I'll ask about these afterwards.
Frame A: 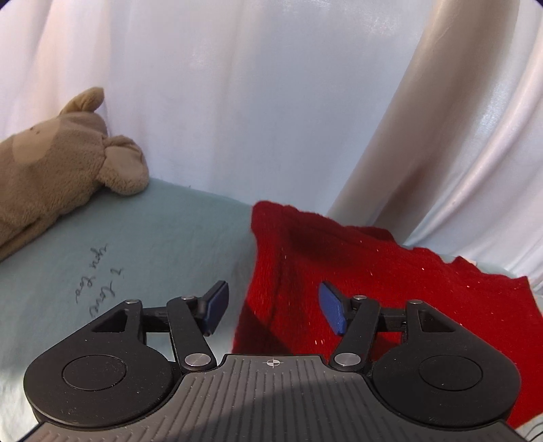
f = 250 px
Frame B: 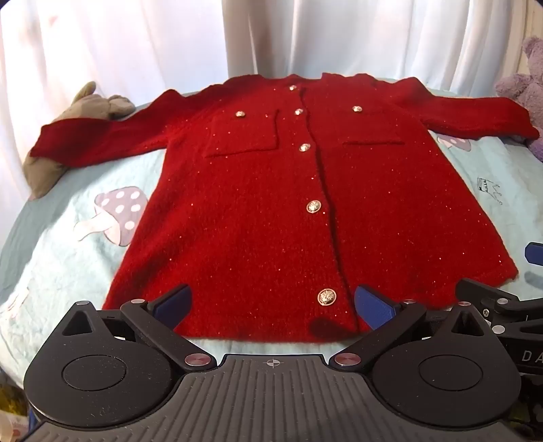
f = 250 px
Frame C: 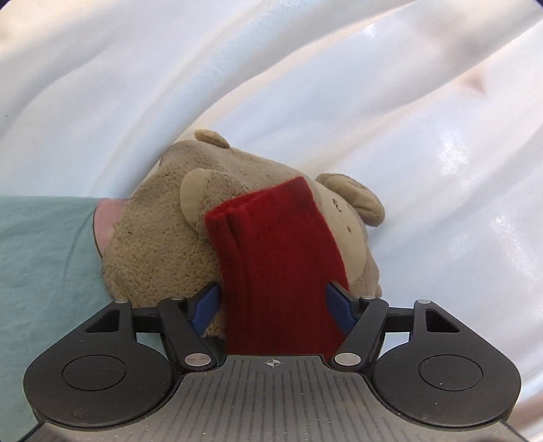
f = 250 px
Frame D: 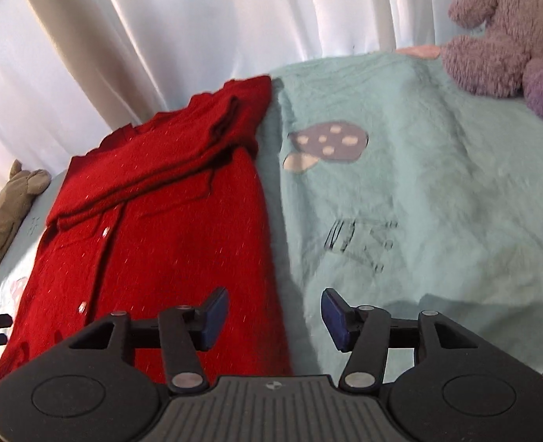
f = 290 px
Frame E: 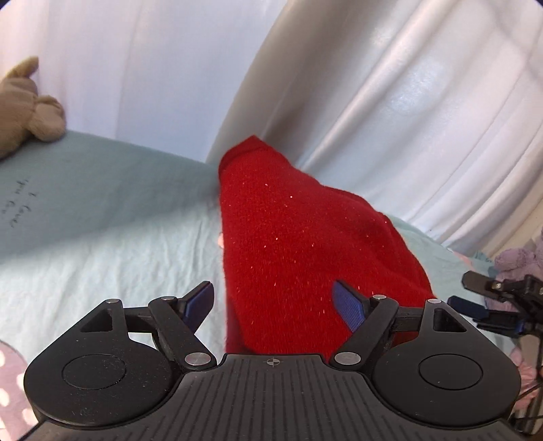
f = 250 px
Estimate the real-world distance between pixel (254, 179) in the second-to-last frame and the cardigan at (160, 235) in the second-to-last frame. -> 12.3cm
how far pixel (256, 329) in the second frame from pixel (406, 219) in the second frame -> 18.8cm
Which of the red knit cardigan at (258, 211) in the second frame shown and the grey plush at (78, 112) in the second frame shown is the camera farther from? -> the grey plush
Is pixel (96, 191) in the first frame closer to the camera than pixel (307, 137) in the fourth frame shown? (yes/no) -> yes
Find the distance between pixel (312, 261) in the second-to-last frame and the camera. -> 25.0cm
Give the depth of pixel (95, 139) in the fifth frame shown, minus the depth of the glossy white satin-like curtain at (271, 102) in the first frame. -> 5.7cm
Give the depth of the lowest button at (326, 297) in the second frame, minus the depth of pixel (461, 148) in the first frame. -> -5.6cm
